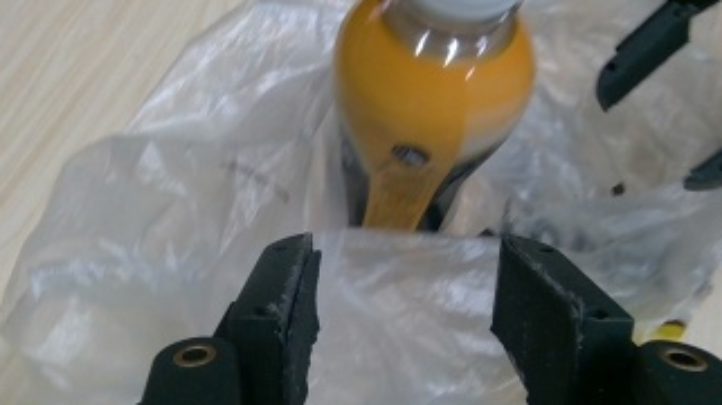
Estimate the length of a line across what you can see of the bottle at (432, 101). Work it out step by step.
Actual size: about 5.3 cm
Endpoints: (336, 101), (527, 101)
Size in the image = 527 - 336 = 191 px
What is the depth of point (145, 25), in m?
0.296
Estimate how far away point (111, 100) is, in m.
0.274
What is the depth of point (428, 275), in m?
0.173
